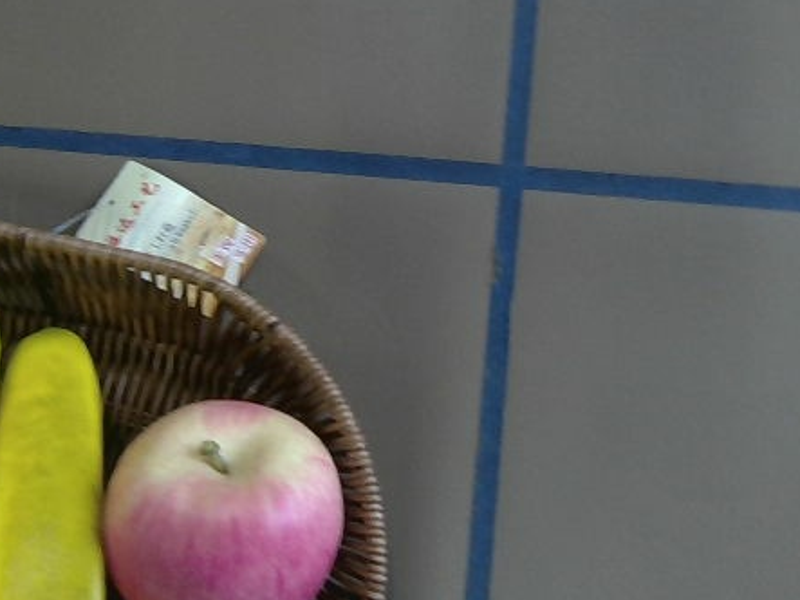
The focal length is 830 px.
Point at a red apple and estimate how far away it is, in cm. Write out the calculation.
Pixel: (224, 497)
Opposite edges: (103, 524), (342, 524)
Size in pixels = 342 − 103 = 239 px
Physical size ≈ 7.9 cm
Depth = focal length × physical size / size in pixels = 830 × 7.9 / 239 = 27.4 cm
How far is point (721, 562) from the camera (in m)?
0.337
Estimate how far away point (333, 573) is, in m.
0.324
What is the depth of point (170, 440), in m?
0.291
